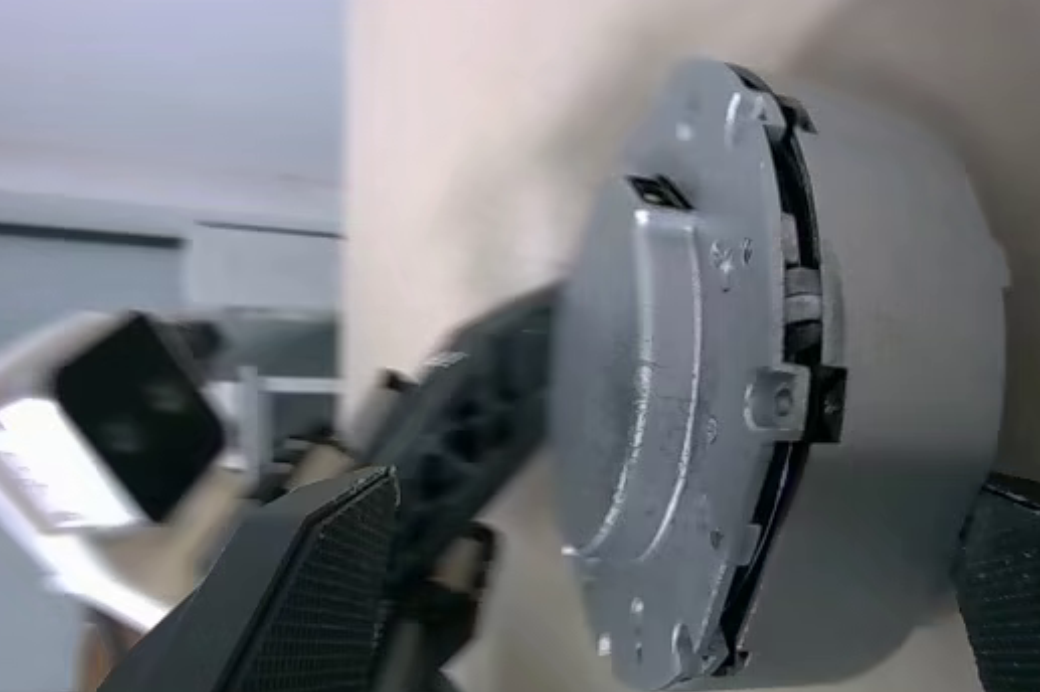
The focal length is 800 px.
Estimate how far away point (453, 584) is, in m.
0.17
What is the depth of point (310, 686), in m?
0.07
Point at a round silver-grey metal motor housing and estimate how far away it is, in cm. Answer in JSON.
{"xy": [777, 342], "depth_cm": 8.0}
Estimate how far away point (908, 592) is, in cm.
9.3
